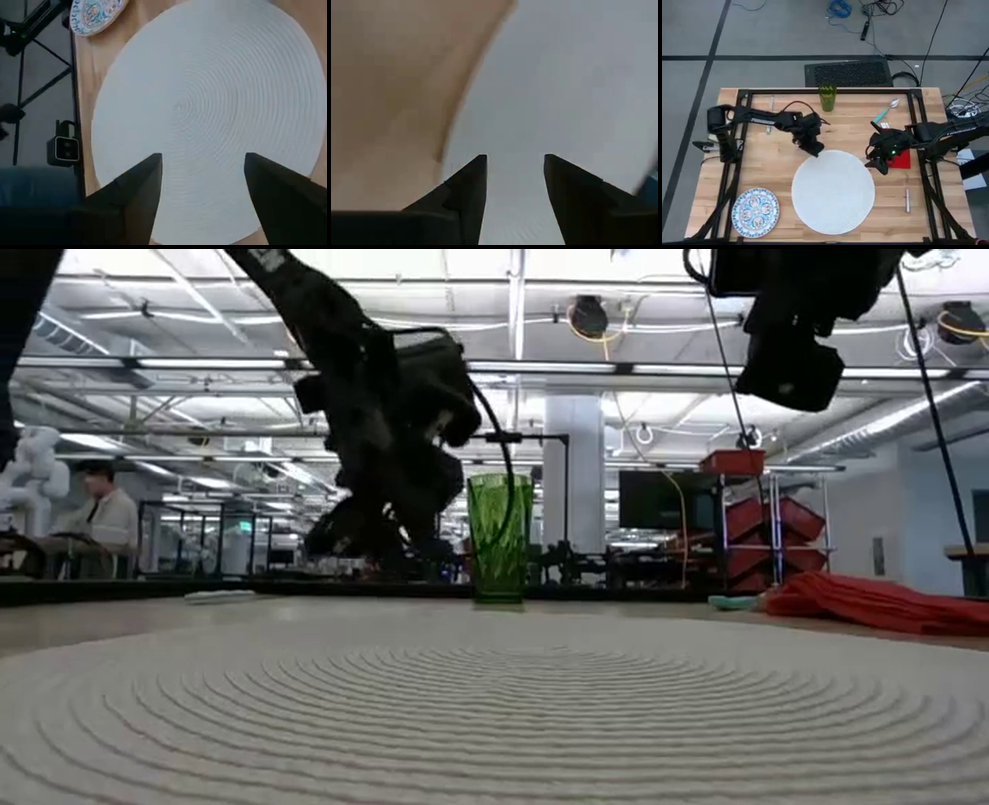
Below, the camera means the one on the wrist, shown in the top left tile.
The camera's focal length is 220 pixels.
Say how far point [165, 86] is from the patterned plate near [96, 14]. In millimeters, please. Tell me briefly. Roughly 294 millimeters.
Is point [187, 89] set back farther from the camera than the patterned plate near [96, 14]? no
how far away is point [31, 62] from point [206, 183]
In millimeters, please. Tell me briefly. Close to 2788 millimeters.
